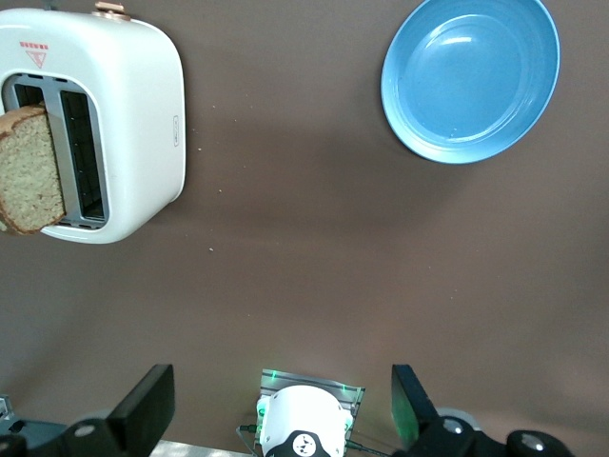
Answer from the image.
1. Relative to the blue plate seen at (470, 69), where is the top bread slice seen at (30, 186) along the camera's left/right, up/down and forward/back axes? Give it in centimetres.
Left by 45.2 centimeters, down by 15.3 centimeters, back by 10.0 centimeters
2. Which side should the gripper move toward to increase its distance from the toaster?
Right
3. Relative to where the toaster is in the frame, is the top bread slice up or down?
Down
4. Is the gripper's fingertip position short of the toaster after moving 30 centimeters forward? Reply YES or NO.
NO
